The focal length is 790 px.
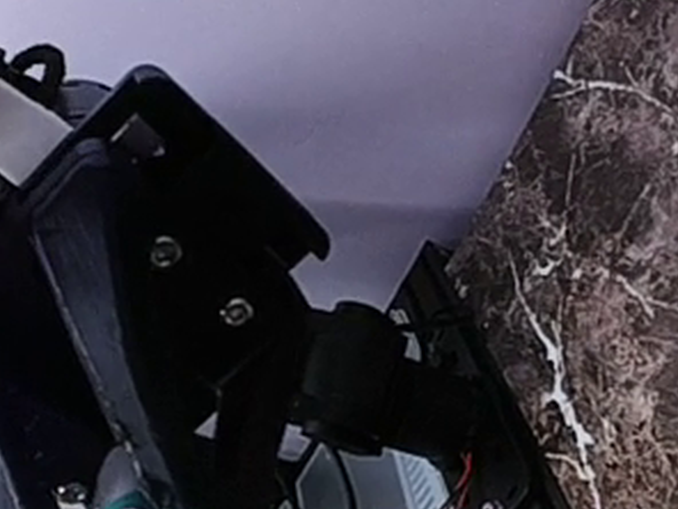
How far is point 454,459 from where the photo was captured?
1.691ft

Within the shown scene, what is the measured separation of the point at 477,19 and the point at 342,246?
230mm

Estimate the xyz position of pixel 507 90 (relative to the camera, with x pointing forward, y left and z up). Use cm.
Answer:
(64.6, -14.2, 13.9)

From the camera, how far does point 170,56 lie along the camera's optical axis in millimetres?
595

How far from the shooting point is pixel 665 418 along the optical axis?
37.7cm

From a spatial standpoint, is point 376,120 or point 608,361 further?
point 376,120

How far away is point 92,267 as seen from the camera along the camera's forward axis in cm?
13.3

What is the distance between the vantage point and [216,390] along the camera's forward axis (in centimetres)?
16.4

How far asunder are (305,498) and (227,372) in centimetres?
63.2

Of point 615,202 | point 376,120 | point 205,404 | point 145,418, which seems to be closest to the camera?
point 145,418

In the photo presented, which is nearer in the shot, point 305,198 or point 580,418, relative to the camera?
point 580,418

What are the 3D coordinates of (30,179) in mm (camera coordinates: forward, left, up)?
(166, 68, 18)

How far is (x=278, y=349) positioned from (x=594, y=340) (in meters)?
0.33

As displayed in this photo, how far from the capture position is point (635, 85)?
49.8cm

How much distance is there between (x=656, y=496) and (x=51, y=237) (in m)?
0.33

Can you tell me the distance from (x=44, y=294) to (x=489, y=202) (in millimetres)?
519

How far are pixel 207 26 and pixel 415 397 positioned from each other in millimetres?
321

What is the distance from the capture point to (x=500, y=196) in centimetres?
62.2

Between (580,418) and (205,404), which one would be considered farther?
(580,418)

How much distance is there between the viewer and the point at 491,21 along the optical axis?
0.61 m

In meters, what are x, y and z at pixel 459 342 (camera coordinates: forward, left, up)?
(0.585, -0.091, -0.065)

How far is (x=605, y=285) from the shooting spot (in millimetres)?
463

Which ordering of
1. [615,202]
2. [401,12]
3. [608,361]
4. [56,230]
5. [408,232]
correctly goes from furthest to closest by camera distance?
[408,232] → [401,12] → [615,202] → [608,361] → [56,230]
